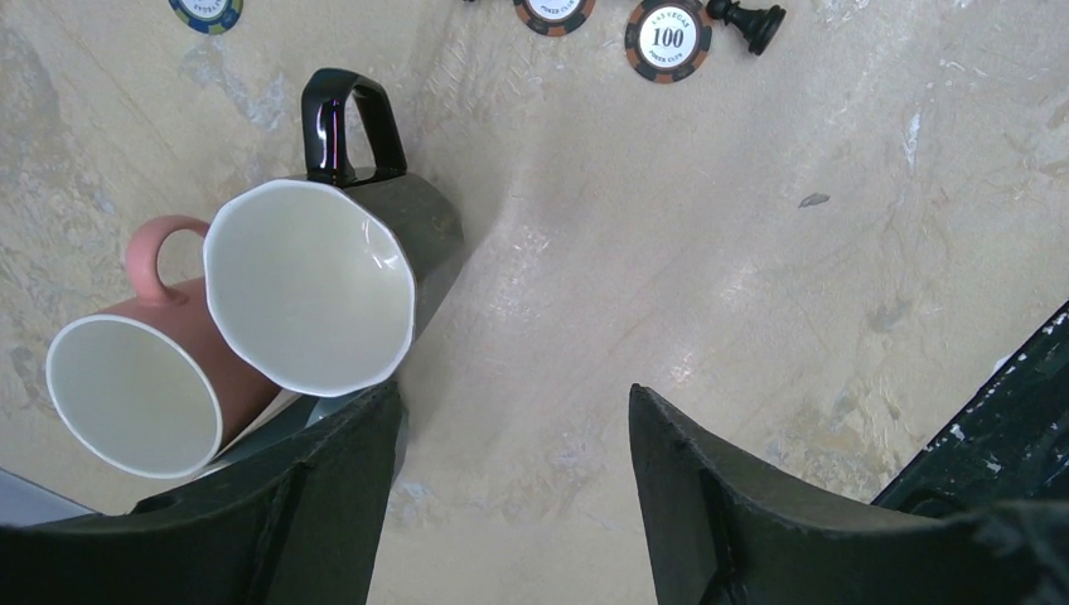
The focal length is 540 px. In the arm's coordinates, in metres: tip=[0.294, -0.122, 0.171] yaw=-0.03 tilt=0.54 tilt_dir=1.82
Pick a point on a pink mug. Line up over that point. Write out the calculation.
Pink mug: pixel (139, 378)
Where the gripper would land: (572, 259)
Error right in the picture ≈ -0.197 m
Error up in the picture ≈ -0.046 m
Picture right, in the arm's axes = (cos(yaw), sin(yaw)) = (cos(-0.03), sin(-0.03)) = (1.000, -0.030)
Picture up, in the arm's axes = (-sin(yaw), cos(yaw)) = (0.030, 1.000)
Move = error right * picture right + error up * picture up = -0.197 * (1.000, -0.030) + (-0.046) * (0.030, 1.000) = (-0.198, -0.040) m
New position = tip + move = (0.294, -0.122) + (-0.198, -0.040) = (0.096, -0.162) m
Distance to move = sqrt((-0.198)^2 + (-0.040)^2) = 0.202 m
Lined up before moving (within 0.02 m)? 0.202 >= 0.02, so no
